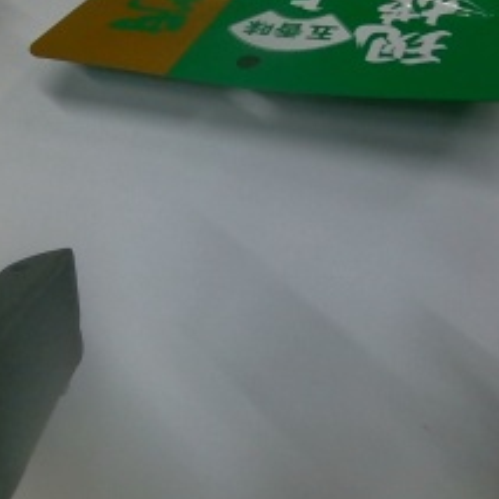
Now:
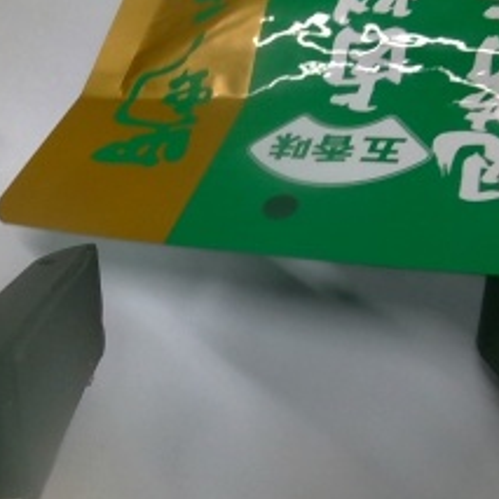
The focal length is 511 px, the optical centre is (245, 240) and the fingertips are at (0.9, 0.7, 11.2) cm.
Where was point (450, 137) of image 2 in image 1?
[367, 28]
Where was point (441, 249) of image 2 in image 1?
[351, 83]
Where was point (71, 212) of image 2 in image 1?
[93, 53]
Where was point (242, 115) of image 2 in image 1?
[226, 8]
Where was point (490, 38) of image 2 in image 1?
out of view
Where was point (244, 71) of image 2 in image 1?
out of view
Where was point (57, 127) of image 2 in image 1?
[80, 7]
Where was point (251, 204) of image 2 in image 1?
[228, 59]
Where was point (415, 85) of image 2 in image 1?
out of view
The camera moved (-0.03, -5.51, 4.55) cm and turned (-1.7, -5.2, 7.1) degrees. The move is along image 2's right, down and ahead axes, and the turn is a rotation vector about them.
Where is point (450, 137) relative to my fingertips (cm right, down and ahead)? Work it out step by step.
Match in image 1: (367, 28)
Lens distortion: small
With the camera's turn undone = (367, 28) rotated by (1.7, 5.2, -7.1) degrees = (390, -12)
Parallax in y = -12 - 137 = -149 px
Pixels from centre = -12 - 240 = -252 px
Depth = (focal length * move down - pixels from centre * move ahead) / parallax = (511 * (-5.51) - (-252) * 4.55) / (-149) = (-2815.61 - (-1146.6)) / (-149) = -1669.01 / (-149) = 11.2 cm
Right of the camera = (x - centre x) * depth / focal length = (450 - 245) * 11.2 / 511 = 4.5 cm
Down from the camera = (y - centre y) * depth / focal length = (137 - 240) * 11.2 / 511 = -2.3 cm
Offset = (right, down, depth) - fingertips = (4.5, -2.3, 11.2) - (0.9, 0.7, 11.2) = (3.6, -3.0, 0.0) cm
Between the fingers? no
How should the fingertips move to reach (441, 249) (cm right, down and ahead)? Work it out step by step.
Match in image 1: (351, 83)
Lens distortion: small
With the camera's turn undone = (351, 83) rotated by (1.7, 5.2, -7.1) degrees = (380, 47)
Parallax in y = 47 - 249 = -202 px
Pixels from centre = 47 - 240 = -193 px
Depth = (focal length * move down - pixels from centre * move ahead) / parallax = (511 * (-5.51) - (-193) * 4.55) / (-202) = (-2815.61 - (-878.15)) / (-202) = -1937.46 / (-202) = 9.6 cm
Right of the camera = (x - centre x) * depth / focal length = (441 - 245) * 9.6 / 511 = 3.7 cm
Down from the camera = (y - centre y) * depth / focal length = (249 - 240) * 9.6 / 511 = 0.2 cm
Offset = (right, down, depth) - fingertips = (3.7, 0.2, 9.6) - (0.9, 0.7, 11.2) = (2.8, -0.5, -1.6) cm
Between the fingers? maybe
